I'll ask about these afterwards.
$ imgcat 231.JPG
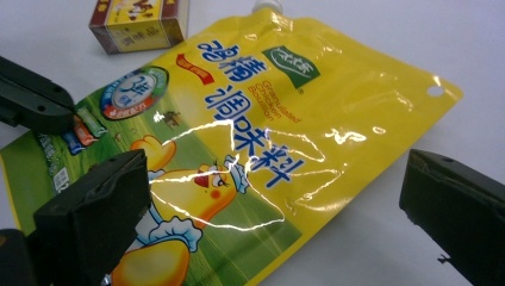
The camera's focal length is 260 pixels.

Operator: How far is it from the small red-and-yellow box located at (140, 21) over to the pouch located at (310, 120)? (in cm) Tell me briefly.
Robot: Straight line: 13.0 cm.
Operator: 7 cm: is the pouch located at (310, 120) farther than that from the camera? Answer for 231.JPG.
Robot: Yes
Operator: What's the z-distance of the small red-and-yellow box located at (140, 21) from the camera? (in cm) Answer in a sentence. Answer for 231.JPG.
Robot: It's about 17.1 cm away.
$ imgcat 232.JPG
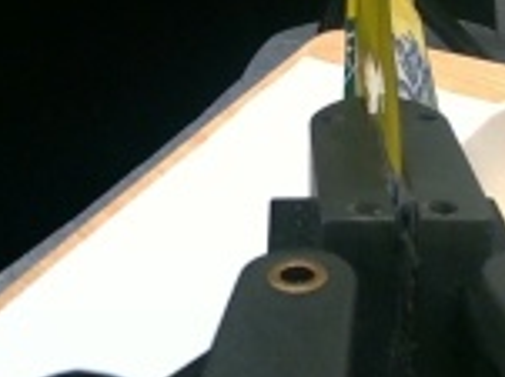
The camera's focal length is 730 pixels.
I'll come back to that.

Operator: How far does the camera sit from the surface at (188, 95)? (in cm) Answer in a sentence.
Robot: The camera is 145.4 cm from the surface at (188, 95).
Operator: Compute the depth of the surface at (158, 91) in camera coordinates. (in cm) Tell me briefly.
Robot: Estimated at 140.1 cm.
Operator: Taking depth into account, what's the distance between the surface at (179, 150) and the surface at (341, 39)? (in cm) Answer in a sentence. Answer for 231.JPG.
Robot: It's about 12.8 cm.
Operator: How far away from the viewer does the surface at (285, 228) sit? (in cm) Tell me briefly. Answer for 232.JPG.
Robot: 9.3 cm.
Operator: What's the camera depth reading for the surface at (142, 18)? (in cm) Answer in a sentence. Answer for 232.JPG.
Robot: Its depth is about 131.2 cm.
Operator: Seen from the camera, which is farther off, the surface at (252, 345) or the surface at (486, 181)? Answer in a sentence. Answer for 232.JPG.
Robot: The surface at (486, 181) is further.
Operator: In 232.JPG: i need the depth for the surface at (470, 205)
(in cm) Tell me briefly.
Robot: Close to 8.3 cm.
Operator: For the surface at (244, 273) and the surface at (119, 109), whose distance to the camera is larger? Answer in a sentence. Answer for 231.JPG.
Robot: The surface at (119, 109) is farther.
